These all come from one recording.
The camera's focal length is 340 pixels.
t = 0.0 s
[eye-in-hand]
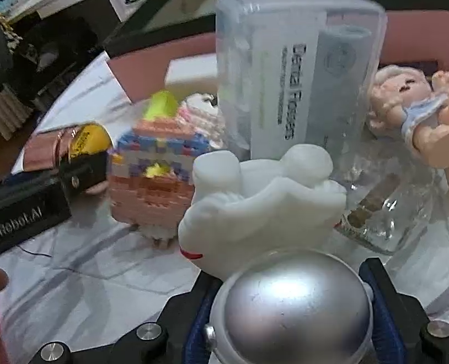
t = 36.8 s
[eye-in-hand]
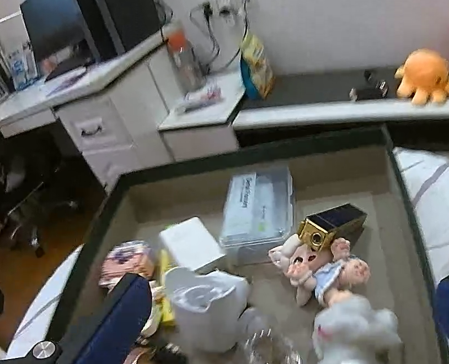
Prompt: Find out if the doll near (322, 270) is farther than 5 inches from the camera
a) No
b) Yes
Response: b

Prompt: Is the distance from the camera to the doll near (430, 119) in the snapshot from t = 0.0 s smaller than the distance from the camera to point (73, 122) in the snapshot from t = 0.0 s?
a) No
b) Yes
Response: b

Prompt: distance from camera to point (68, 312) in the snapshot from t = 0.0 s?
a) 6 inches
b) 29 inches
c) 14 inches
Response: a

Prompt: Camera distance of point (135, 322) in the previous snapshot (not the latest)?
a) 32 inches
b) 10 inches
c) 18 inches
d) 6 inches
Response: d

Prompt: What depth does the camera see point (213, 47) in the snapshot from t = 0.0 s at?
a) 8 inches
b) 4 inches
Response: a

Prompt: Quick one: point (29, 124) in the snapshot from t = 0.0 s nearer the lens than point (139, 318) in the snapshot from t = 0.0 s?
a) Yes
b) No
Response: b

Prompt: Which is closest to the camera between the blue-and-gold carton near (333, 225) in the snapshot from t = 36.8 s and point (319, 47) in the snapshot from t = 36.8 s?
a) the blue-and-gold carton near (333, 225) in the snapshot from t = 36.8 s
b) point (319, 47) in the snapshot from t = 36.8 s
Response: a

